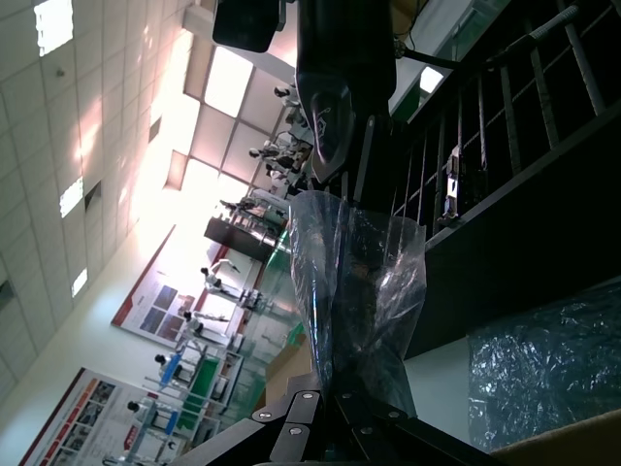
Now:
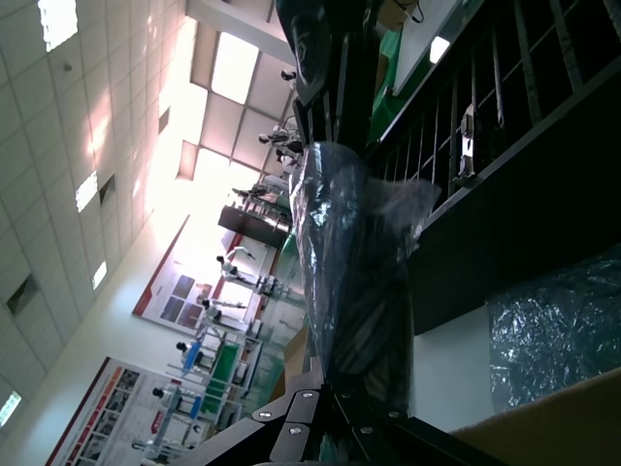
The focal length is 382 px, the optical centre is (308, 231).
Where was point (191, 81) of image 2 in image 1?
[184, 92]
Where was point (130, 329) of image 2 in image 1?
[108, 339]
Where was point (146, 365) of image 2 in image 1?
[122, 377]
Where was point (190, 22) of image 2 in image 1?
[186, 35]
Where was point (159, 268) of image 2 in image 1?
[141, 278]
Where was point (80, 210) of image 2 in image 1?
[63, 215]
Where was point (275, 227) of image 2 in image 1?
[261, 241]
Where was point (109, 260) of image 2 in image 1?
[90, 268]
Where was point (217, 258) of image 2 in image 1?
[202, 270]
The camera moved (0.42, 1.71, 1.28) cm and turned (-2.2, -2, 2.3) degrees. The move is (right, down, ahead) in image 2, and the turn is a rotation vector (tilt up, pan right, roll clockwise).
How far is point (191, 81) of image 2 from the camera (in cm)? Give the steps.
Same point in image 1: (184, 92)
Lens distortion: small
Without the rotation = (184, 92) rotated by (2.2, 2, -2.3) degrees = (191, 82)
Disparity in y = 82 - 81 = 1 px, too small to triangulate
Depth by eye ≈ 795.7 cm
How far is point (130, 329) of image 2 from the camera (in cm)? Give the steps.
Same point in image 1: (108, 339)
Lens distortion: small
Without the rotation = (108, 339) rotated by (2.2, 2, -2.3) degrees = (131, 329)
Disparity in x = 131 - 130 = 1 px, too small to triangulate
Depth by eye ≈ 726.1 cm
